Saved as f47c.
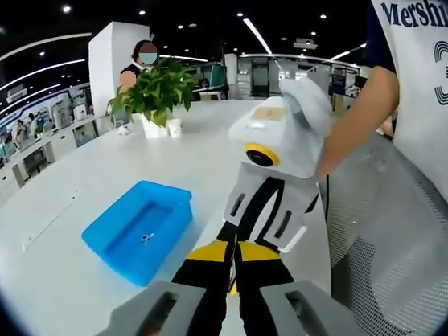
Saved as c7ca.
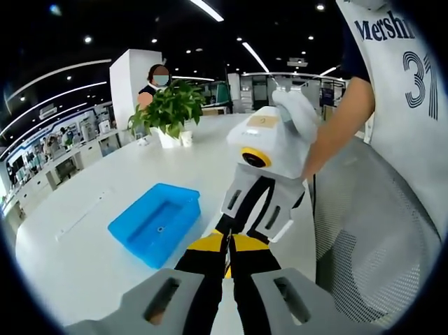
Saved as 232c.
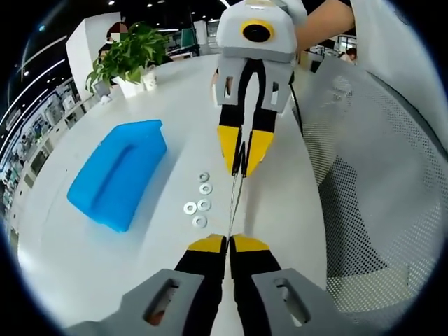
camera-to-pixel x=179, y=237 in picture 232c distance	14.0 cm
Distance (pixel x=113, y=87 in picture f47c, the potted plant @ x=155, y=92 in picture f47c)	279.8 cm
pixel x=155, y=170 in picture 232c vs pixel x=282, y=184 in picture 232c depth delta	3.2 cm
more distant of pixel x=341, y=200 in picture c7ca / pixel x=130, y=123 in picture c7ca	pixel x=130, y=123 in picture c7ca
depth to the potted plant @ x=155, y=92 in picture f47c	51.3 cm
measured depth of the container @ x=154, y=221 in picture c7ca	27.7 cm
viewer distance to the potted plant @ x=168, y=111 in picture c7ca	53.4 cm
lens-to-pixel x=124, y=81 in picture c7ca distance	223.3 cm
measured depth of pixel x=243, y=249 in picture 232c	8.6 cm
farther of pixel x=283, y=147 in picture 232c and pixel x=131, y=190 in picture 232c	pixel x=283, y=147 in picture 232c
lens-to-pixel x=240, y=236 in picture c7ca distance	10.8 cm
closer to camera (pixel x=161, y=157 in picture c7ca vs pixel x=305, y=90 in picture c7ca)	pixel x=161, y=157 in picture c7ca
